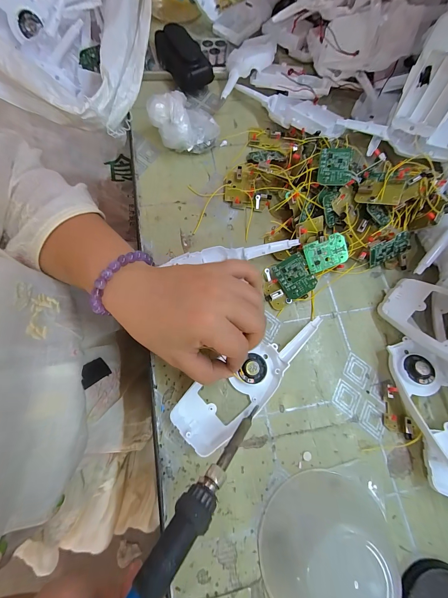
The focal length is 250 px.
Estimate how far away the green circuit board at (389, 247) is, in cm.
27.3
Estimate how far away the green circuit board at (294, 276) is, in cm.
26.8
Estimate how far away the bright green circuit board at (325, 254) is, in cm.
26.9
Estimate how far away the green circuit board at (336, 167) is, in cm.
27.2
